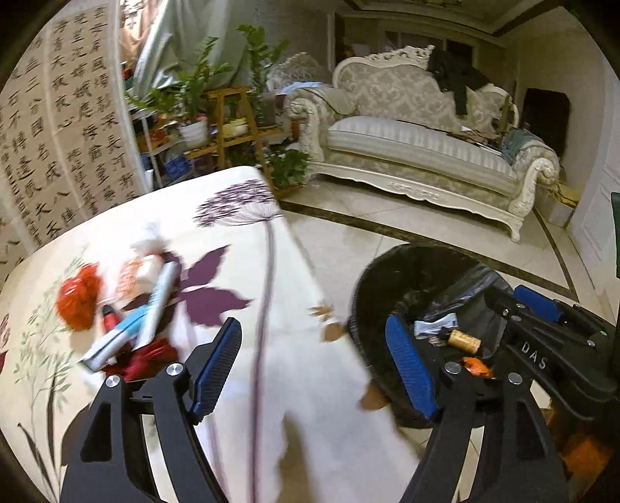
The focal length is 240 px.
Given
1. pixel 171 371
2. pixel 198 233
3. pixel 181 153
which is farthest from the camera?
pixel 181 153

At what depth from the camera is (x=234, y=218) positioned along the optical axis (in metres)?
0.274

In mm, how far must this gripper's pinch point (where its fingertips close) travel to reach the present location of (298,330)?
41

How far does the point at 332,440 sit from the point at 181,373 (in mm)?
97

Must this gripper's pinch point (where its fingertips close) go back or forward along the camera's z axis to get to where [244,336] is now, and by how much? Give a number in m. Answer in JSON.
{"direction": "forward", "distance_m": 0.033}

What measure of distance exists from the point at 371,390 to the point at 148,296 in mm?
208

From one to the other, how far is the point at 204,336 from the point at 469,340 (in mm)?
329

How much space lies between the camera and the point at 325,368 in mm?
145

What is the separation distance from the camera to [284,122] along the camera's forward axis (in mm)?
2268

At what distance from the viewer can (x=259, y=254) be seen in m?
0.226

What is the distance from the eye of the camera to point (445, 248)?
1.104ft

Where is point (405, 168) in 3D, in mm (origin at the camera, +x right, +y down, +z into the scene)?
(572, -564, 1307)

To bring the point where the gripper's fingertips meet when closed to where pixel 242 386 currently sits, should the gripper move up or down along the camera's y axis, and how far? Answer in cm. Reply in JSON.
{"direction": "down", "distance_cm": 4.9}

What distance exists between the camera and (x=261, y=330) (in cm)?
16.7

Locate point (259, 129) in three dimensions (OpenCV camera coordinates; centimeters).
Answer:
(-28.8, -69.9, 111.5)

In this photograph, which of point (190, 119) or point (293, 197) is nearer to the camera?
point (190, 119)

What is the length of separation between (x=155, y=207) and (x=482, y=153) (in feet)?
5.103

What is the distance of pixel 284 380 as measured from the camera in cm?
14.0

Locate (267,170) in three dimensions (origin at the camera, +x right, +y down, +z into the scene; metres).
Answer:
(-0.265, -0.519, 1.296)

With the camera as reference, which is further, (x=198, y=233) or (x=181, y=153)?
(x=181, y=153)

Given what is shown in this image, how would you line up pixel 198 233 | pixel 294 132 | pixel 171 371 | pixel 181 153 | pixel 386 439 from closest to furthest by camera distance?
pixel 171 371
pixel 386 439
pixel 198 233
pixel 181 153
pixel 294 132

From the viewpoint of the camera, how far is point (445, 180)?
4.049ft

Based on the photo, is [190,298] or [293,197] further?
[293,197]

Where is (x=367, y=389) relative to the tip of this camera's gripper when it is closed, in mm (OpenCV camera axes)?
(35, 48, 3)

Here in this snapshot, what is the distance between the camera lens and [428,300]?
0.367m

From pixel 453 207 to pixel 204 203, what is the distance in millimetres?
1480

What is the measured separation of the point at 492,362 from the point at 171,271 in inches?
16.16
